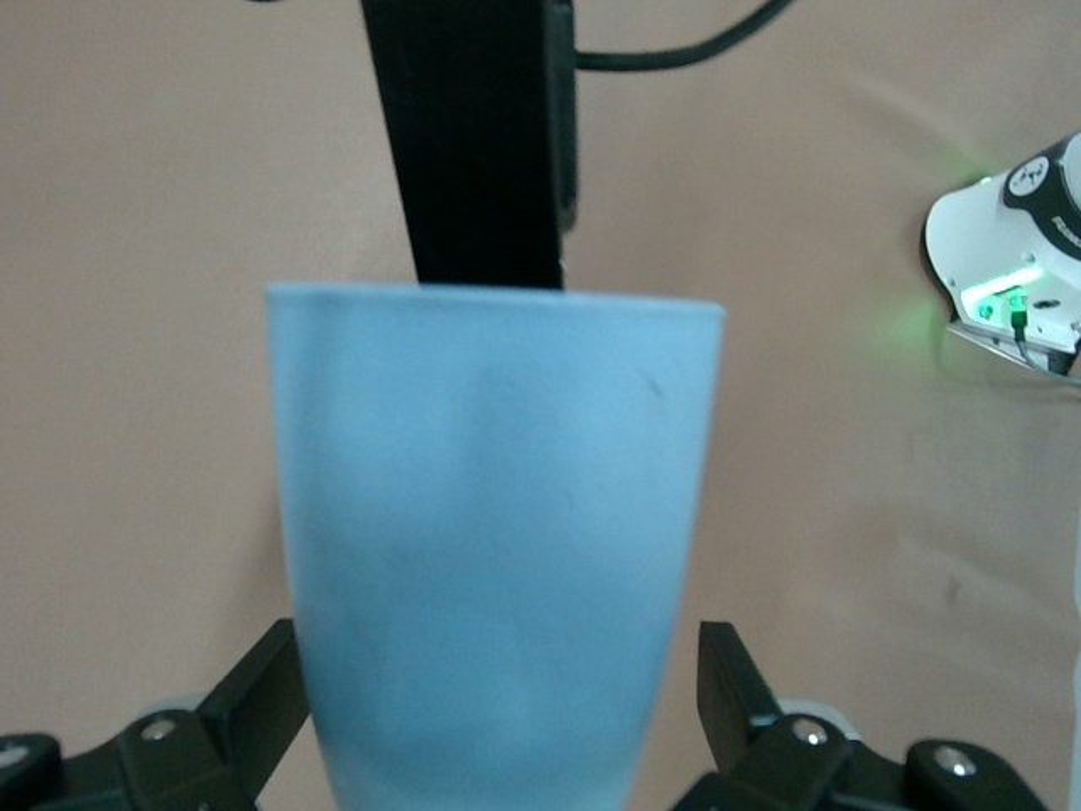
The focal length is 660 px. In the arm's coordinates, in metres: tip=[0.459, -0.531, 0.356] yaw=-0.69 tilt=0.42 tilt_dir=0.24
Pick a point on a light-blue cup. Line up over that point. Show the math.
Light-blue cup: pixel (494, 448)
Spot straight below the gripper: (504, 660)
Gap right in the image ≈ -0.015 m
Gap up in the image ≈ 0.041 m
Image right, in the arm's axes = (cos(yaw), sin(yaw)) = (cos(-0.69), sin(-0.69)) = (0.771, -0.637)
Image up, in the arm's axes = (-sin(yaw), cos(yaw)) = (0.637, 0.771)
Move = gap right · image right + gap up · image up = -0.015 · (0.771, -0.637) + 0.041 · (0.637, 0.771) = (0.015, 0.041) m
Target = tip + move = (0.459, -0.531) + (0.015, 0.041) = (0.474, -0.490) m
Length of the move = √(0.015² + 0.041²) = 0.044 m
Lined up already (within 0.02 m)? 0.044 ≥ 0.02, so no
